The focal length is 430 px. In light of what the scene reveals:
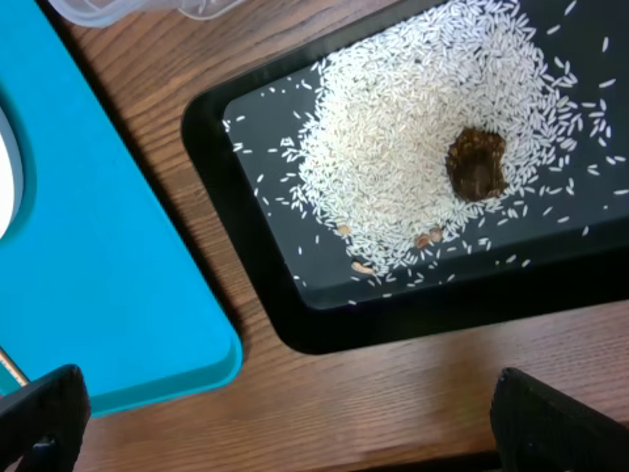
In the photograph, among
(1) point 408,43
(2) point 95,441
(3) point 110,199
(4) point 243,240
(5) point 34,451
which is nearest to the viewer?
(5) point 34,451

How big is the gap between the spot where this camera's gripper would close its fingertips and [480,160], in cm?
19.7

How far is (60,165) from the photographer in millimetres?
316

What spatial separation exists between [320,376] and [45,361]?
287 millimetres

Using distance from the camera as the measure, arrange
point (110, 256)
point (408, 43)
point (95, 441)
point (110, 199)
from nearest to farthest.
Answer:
point (408, 43)
point (110, 199)
point (110, 256)
point (95, 441)

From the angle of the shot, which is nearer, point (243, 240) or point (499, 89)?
point (499, 89)

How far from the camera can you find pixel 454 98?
9.69 inches

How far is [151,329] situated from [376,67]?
28.4 centimetres

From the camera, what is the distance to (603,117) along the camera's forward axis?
0.24 meters

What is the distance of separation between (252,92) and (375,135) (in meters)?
0.08

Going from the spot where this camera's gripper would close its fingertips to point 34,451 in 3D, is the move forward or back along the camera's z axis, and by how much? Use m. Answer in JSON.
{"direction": "back", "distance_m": 0.017}

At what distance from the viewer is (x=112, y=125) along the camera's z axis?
11.20 inches

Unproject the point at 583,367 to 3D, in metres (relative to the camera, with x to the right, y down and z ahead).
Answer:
(0.188, 0.092, 0.309)

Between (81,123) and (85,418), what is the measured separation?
266 mm

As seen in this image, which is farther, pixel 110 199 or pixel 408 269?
pixel 110 199

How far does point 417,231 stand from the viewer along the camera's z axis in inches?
11.22

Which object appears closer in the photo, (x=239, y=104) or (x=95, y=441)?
(x=239, y=104)

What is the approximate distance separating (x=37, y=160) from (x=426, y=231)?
0.30 meters

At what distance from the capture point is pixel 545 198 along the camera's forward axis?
262mm

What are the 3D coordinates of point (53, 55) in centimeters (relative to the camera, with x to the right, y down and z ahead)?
(-18.1, -12.5, 28.0)

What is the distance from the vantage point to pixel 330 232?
297mm

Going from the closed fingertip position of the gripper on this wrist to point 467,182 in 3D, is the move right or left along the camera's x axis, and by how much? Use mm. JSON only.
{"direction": "right", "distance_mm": 94}

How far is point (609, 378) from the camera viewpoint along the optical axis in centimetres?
30.8

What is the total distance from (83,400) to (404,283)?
241mm

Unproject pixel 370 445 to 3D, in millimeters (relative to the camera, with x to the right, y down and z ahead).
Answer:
(49, 185, 380)

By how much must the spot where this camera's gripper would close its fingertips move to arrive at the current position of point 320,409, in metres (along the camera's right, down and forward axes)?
(0.011, 0.118, 0.279)

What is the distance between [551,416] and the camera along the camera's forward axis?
0.252 ft
